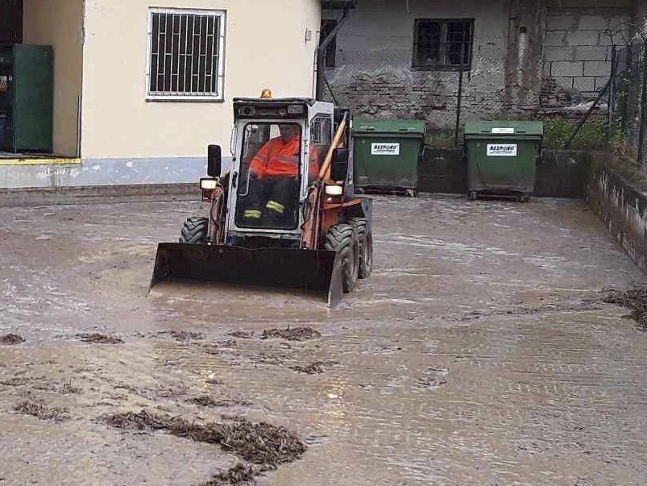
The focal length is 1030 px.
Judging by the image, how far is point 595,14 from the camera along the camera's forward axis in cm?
2041

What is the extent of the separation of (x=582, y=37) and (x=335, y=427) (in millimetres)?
16443

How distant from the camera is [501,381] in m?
6.77

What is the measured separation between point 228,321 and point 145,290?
4.36 ft

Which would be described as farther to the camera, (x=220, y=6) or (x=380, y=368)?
(x=220, y=6)

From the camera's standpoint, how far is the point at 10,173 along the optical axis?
1456 centimetres

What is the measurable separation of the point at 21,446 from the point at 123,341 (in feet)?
7.33

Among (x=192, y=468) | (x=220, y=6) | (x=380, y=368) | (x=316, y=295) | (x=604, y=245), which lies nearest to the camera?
(x=192, y=468)

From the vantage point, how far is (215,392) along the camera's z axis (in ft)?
20.5

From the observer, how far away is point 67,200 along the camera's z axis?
15.0 m

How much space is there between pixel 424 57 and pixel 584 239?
8.66 metres

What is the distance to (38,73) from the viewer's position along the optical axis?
15866 mm

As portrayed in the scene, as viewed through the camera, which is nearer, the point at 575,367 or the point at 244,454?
the point at 244,454

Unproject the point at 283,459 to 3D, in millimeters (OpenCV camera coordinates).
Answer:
(-201, 1079, 5140)

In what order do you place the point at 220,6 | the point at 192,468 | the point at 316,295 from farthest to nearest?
the point at 220,6, the point at 316,295, the point at 192,468

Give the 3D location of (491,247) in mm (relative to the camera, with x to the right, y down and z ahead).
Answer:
(2036, 58, 12438)

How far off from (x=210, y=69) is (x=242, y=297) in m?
7.98

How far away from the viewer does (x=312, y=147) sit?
9414 millimetres

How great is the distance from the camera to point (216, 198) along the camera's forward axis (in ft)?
30.7

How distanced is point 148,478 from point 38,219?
9073mm

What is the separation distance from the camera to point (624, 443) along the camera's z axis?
564 centimetres

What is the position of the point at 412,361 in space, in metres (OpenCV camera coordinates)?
(0.62, 0.83, 7.18)
